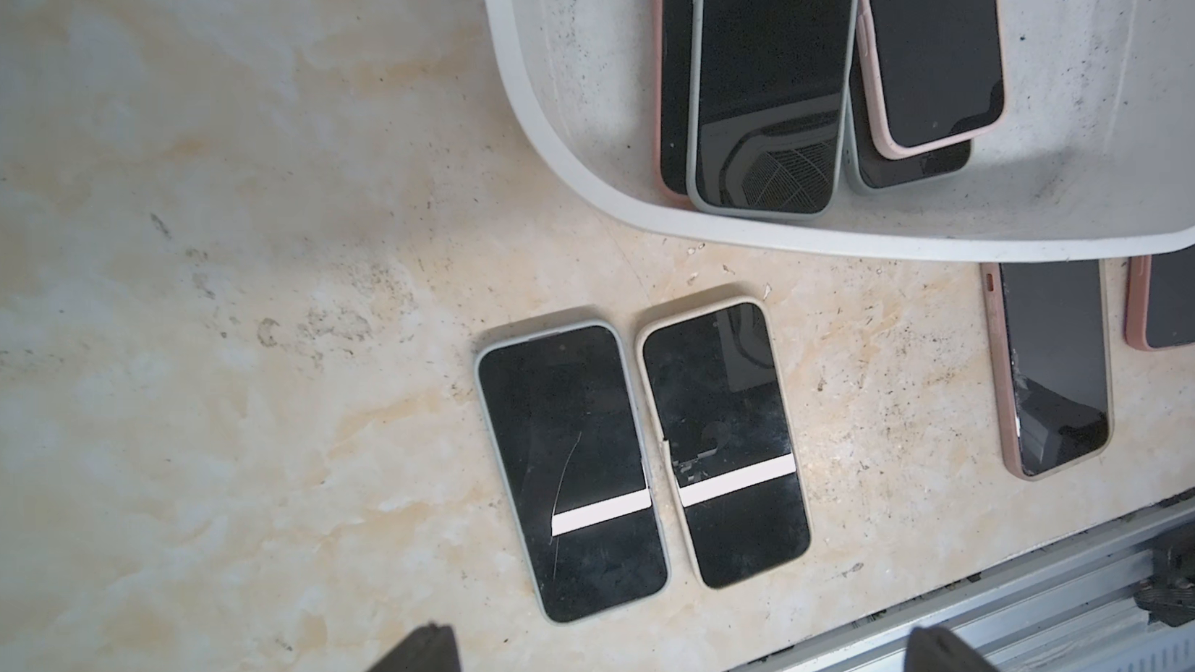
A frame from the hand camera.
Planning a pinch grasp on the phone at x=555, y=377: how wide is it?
Approximately 7.1cm.
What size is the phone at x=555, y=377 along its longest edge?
Somewhere around 14.5cm.
